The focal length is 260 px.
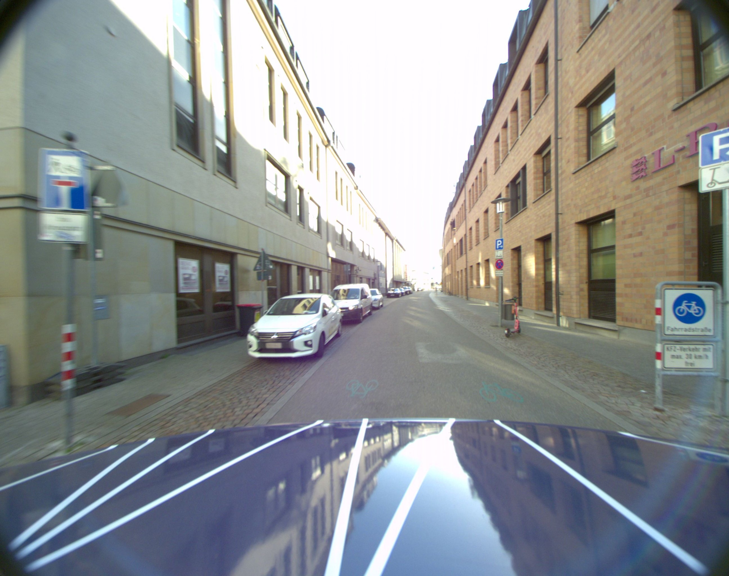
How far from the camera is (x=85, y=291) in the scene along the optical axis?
408 cm

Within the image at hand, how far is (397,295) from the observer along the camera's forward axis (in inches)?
1485

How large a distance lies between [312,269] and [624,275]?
1319 cm

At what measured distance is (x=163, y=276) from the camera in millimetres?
5853

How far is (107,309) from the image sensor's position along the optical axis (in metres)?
4.66

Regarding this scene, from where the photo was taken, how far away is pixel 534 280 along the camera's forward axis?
11.5 meters

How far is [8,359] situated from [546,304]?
15020 millimetres

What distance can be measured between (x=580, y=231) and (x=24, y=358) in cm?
1309

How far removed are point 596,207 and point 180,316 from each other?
11848mm

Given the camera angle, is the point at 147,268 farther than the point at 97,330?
Yes

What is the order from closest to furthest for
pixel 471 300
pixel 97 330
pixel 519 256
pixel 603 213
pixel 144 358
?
pixel 97 330
pixel 144 358
pixel 603 213
pixel 519 256
pixel 471 300

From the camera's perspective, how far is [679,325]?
3077 mm

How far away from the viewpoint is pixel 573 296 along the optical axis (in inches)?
339

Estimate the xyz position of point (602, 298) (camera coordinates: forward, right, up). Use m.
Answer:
(7.83, 7.23, -0.24)

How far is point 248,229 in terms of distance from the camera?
9063 mm

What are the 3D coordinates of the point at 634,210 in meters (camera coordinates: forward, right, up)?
(6.32, 6.64, 1.97)

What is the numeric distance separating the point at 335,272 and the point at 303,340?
16071mm

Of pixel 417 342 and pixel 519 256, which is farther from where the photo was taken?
pixel 519 256

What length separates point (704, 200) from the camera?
3.20 m

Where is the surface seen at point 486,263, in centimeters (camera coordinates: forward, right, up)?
(2006, 949, 211)

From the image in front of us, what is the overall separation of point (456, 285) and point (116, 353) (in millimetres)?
37010

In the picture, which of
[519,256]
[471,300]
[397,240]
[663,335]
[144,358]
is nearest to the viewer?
[663,335]
